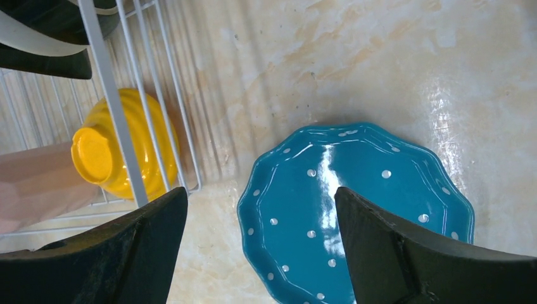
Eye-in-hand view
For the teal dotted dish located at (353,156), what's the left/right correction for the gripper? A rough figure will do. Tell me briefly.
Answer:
Around 8 cm to the right.
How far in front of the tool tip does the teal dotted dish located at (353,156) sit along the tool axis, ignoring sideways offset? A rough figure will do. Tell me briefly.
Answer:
7 cm or so.
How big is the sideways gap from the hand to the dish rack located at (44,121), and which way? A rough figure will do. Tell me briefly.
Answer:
About 32 cm to the left, I think.
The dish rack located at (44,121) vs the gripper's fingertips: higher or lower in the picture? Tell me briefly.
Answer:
In the picture, the dish rack located at (44,121) appears higher than the gripper's fingertips.
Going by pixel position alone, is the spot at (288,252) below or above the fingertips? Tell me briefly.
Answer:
The spot at (288,252) appears below the fingertips in the image.
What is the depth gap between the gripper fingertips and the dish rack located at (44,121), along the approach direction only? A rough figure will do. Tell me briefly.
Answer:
Still 20 cm.
